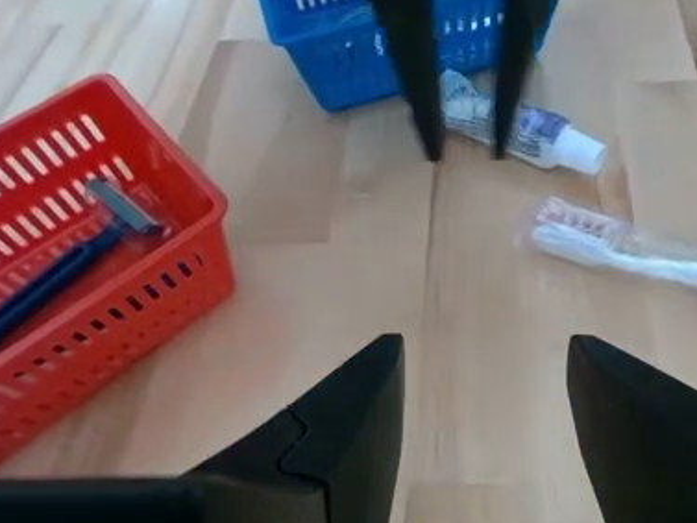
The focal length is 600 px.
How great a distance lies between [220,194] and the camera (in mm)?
227

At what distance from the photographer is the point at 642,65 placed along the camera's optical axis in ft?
0.99

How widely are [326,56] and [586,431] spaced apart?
0.24 metres

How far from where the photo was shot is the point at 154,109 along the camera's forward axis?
353mm

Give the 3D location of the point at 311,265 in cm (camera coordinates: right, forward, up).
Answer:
(-1.6, 27.3, -0.2)

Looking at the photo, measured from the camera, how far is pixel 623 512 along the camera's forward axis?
0.08 meters

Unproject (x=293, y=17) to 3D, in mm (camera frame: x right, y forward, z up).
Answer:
(-32, 365, 146)

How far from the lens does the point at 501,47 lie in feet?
0.51

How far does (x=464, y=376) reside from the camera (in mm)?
230

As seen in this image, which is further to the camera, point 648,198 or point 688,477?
point 648,198

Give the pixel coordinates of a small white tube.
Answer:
(527, 133)

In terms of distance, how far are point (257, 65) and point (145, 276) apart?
7.20 inches

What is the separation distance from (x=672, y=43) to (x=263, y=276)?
9.93 inches

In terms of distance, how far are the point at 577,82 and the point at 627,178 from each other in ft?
0.23

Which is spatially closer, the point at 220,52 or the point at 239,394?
the point at 239,394

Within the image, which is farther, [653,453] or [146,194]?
[146,194]

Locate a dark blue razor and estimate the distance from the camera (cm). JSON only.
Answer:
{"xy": [24, 294], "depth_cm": 27.9}

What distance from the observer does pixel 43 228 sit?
0.992 feet

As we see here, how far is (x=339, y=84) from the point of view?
305 millimetres
